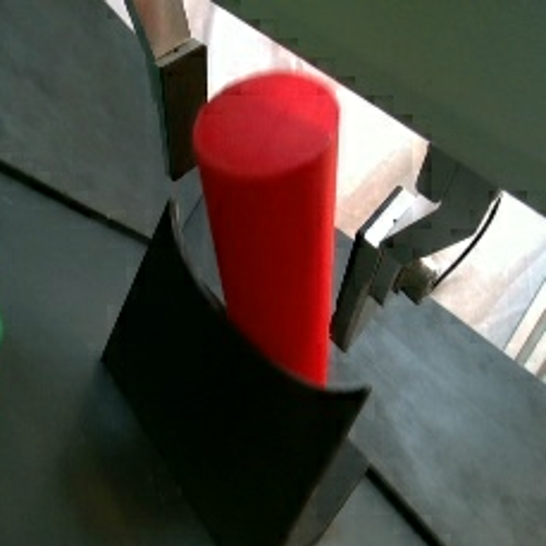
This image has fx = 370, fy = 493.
Query: Does the red cylinder stretch wider than 6 cm?
A: No
B: Yes
Result: A
